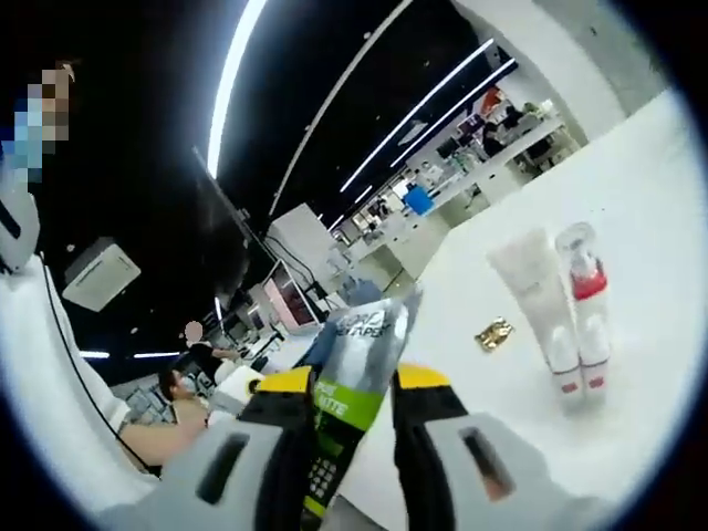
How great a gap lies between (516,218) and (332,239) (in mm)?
4422

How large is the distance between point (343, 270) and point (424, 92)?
149.96 inches

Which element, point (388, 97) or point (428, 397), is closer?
point (428, 397)

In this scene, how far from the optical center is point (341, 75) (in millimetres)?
2045

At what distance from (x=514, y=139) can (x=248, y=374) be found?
384.2 centimetres

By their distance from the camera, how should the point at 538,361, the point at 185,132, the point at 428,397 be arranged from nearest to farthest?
the point at 428,397 → the point at 538,361 → the point at 185,132

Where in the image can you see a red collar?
[589,283]

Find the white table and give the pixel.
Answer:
(653, 221)

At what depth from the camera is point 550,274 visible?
0.462 feet

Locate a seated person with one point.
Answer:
(183, 398)

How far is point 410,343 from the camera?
0.519m

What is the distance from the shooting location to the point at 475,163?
3.729 meters

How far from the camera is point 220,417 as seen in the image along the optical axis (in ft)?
0.464

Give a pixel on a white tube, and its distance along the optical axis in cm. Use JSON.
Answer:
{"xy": [537, 293], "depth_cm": 15.3}

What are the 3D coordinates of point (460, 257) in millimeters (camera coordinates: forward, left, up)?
(746, -378, 25)

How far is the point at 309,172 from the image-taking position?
4.276m

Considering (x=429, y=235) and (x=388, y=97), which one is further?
(x=388, y=97)

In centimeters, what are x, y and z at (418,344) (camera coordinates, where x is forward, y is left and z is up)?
(48.9, -15.1, -18.2)

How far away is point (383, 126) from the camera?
4.049 m

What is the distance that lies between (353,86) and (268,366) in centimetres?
333.0

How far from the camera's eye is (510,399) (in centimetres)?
20.0

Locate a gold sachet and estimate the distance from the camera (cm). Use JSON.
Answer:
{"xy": [493, 332], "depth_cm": 33.2}
